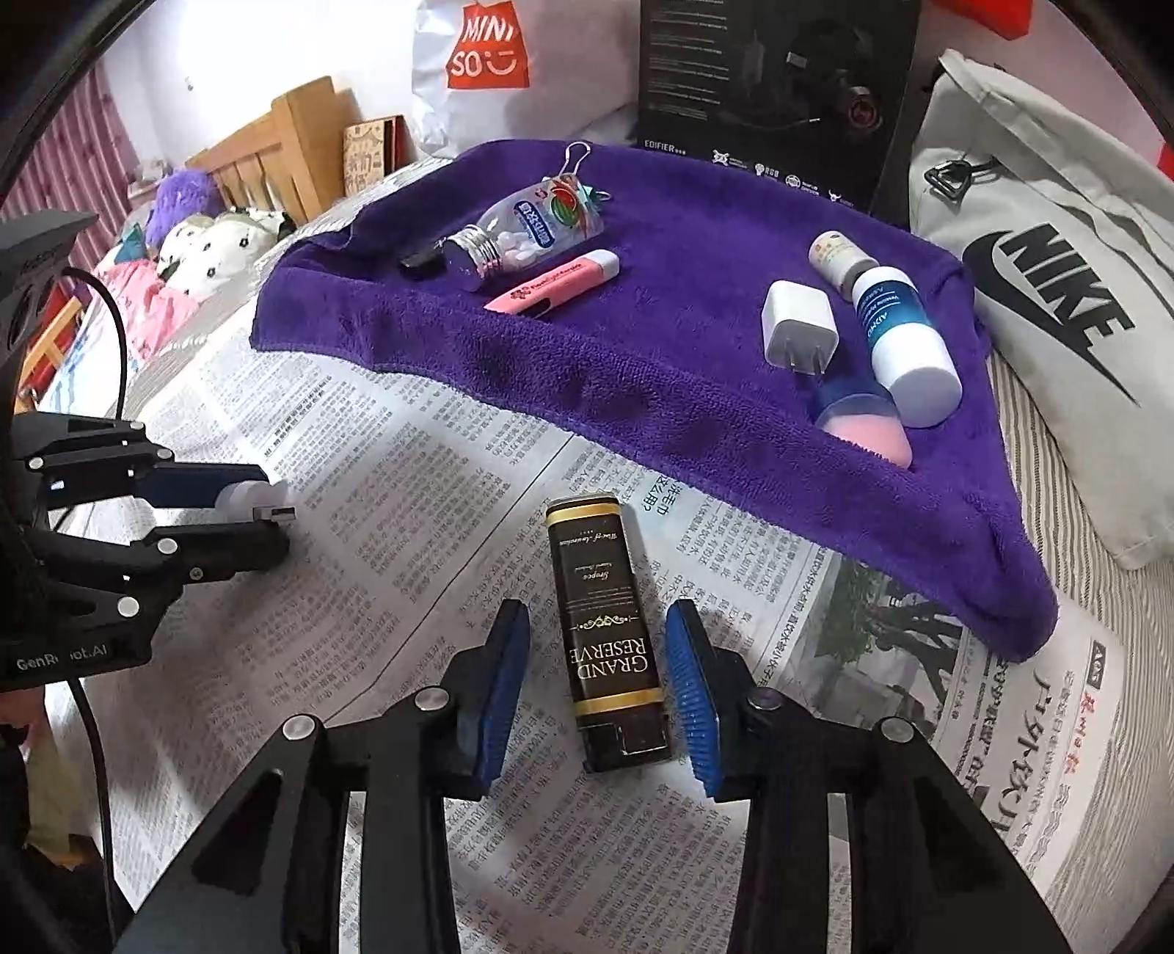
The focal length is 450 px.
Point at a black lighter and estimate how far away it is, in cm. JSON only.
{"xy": [617, 693], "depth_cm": 10.7}
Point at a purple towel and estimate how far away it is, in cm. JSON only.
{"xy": [650, 365], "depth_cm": 12.4}
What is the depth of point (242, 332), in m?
0.213
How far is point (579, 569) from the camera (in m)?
0.125
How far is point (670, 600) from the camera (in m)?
0.129
